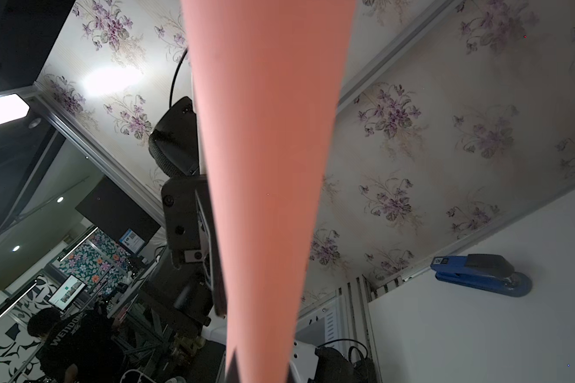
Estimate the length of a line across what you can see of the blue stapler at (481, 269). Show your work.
True size ≈ 6.4 cm
Edges: (478, 288), (485, 253)
Size in the image = sqrt((485 - 478)^2 + (288 - 253)^2) = 36 px
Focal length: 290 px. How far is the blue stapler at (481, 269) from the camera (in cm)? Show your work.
Depth = focal length * true size / size in the image = 290 * 6.4 / 36 = 51.6 cm
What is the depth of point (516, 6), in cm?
51.6
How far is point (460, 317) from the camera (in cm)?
51.8
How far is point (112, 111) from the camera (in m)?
0.740
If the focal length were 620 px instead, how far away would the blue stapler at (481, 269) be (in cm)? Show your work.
Depth = focal length * true size / size in the image = 620 * 6.4 / 36 = 110.2 cm
